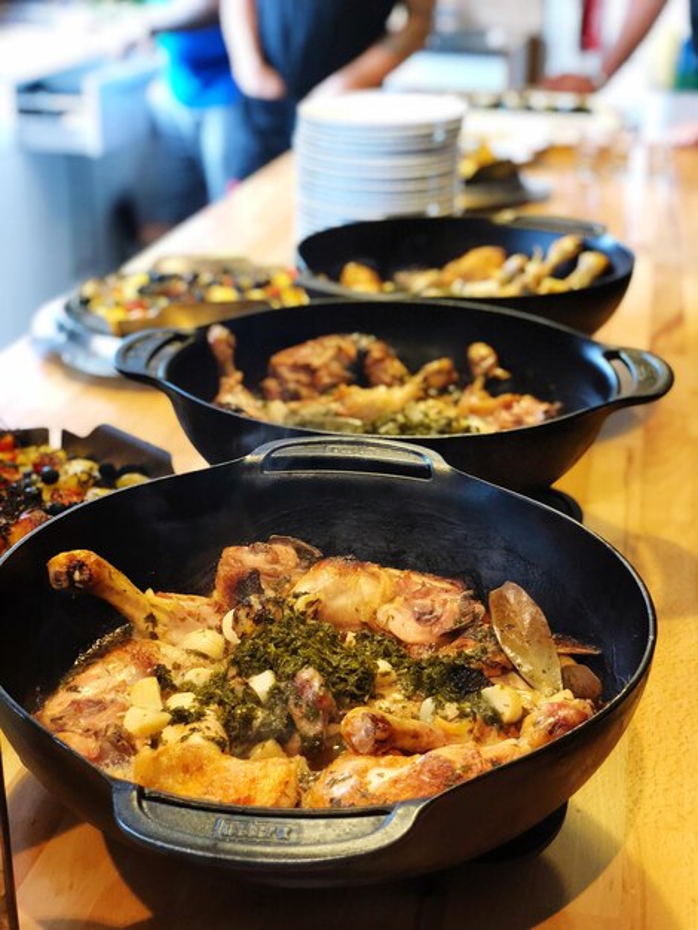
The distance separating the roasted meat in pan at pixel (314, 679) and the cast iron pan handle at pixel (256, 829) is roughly 18.4 centimetres.
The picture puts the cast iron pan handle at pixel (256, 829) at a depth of 94.0 centimetres.
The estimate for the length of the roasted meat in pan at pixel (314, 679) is 33.1 centimetres.
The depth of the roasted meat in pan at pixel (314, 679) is 111.3 centimetres.
